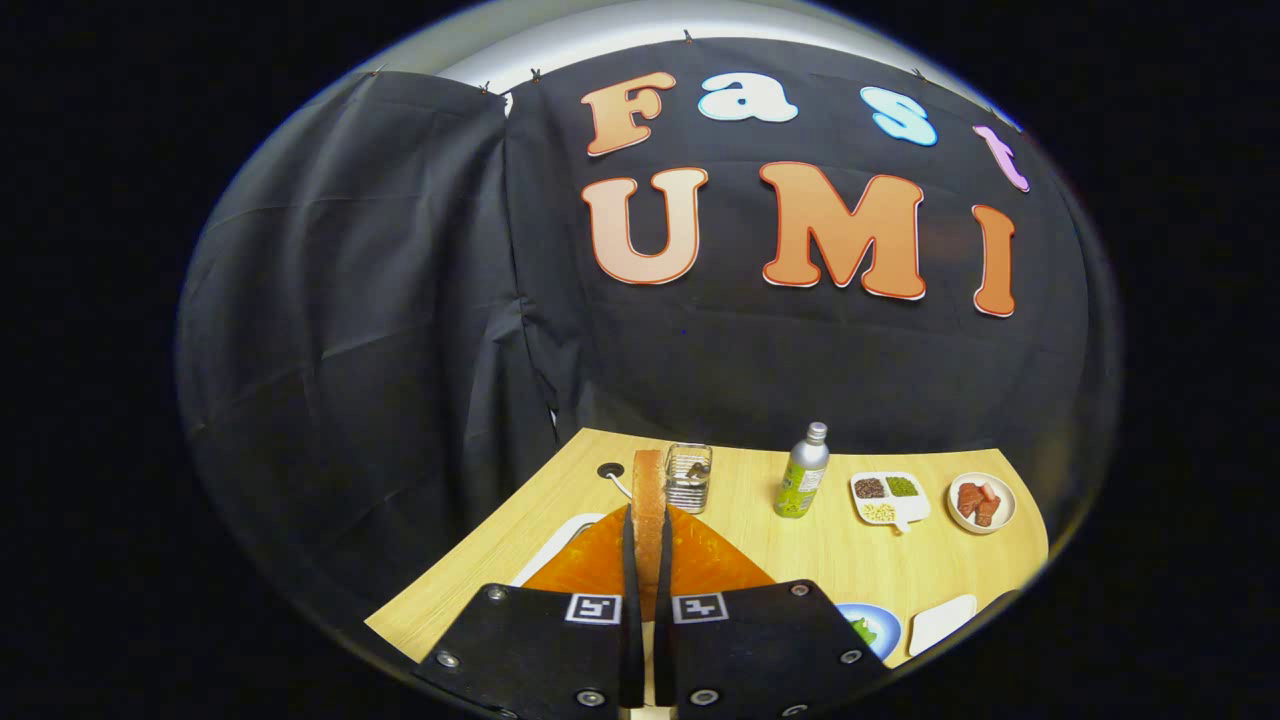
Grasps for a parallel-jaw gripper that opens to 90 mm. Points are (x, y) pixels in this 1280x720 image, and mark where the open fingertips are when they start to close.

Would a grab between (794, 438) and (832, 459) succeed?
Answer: No

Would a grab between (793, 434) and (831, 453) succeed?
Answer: Yes

